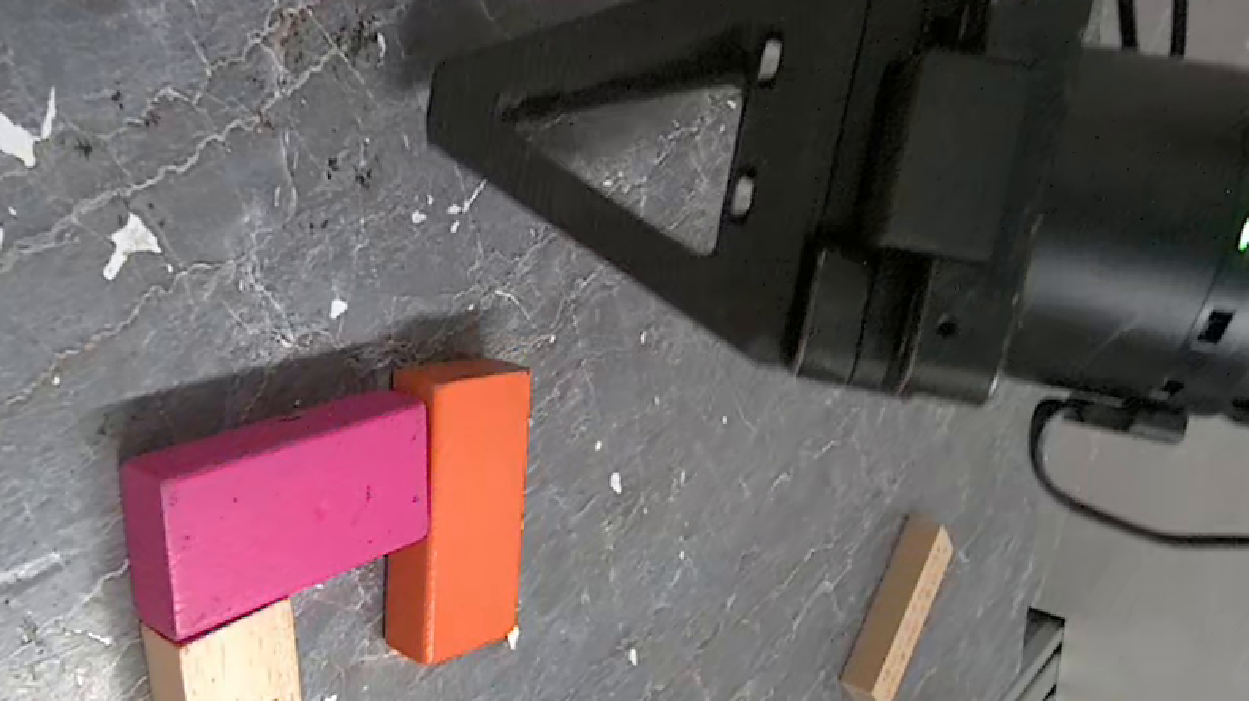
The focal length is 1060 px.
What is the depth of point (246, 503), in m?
0.18
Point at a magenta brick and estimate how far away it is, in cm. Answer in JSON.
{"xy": [284, 502], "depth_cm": 19.1}
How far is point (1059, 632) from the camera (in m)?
0.66
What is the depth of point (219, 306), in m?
0.19
